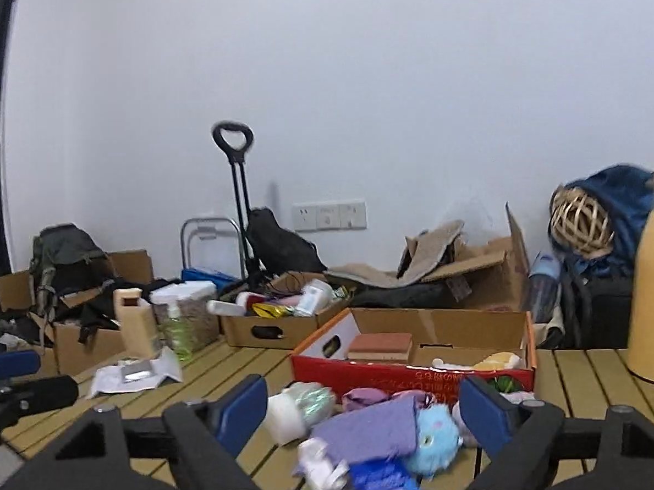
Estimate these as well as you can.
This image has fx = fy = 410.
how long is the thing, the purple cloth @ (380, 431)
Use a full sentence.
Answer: The longest measurement of the purple cloth @ (380, 431) is around 9.7 centimeters.
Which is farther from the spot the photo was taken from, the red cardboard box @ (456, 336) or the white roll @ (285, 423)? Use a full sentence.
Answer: Between the red cardboard box @ (456, 336) and the white roll @ (285, 423), the greater distance from the camera belongs to the red cardboard box.
